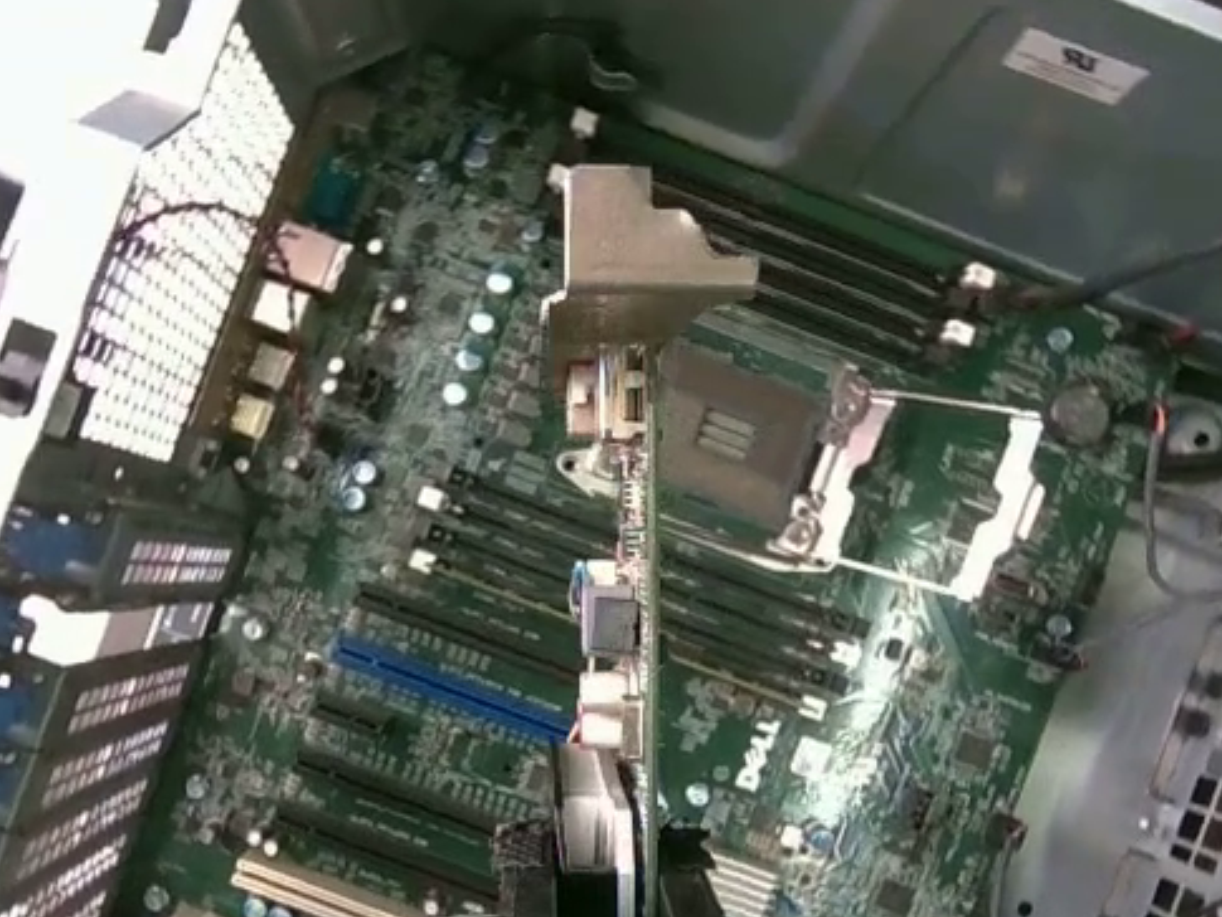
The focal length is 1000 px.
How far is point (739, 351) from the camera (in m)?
0.345
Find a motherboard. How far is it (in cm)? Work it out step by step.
Position in the image: (865, 656)
Opposite edges: (244, 475), (1042, 724)
Size in the image = √((1042 − 244)² + (724 − 475)²) = 836 px
Actual size ≈ 29.2 cm
Distance from the camera = focal length × actual size ÷ size in the image = 1000 × 29.2 ÷ 836 = 34.9 cm
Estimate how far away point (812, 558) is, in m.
0.342
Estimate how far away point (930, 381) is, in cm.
34.6
